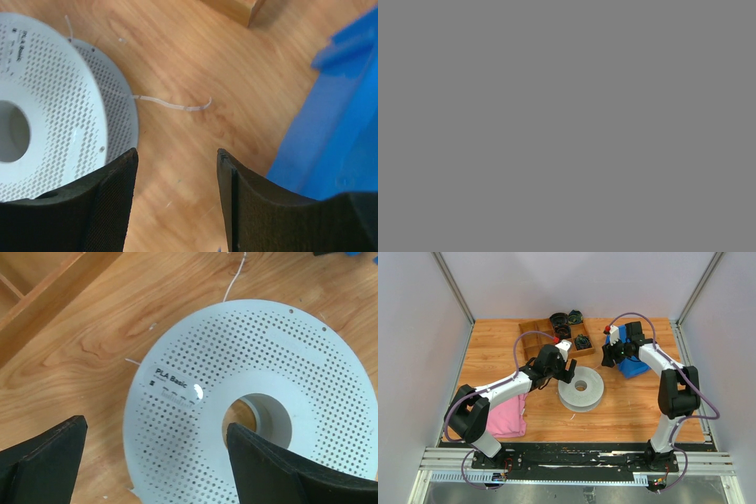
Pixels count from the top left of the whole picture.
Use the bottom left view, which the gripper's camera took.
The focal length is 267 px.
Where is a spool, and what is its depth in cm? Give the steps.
Position in the image: (285, 365)
Endpoints: (127, 466), (359, 361)
Size in pixels = √((359 - 127)² + (466 - 361)²) = 255 px
Actual size ≈ 19.6 cm
Distance = focal length · actual size / size in pixels = 267 · 19.6 / 255 = 20.5 cm
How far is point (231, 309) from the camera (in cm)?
20.1
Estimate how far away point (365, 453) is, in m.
0.202
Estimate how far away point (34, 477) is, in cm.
8.9
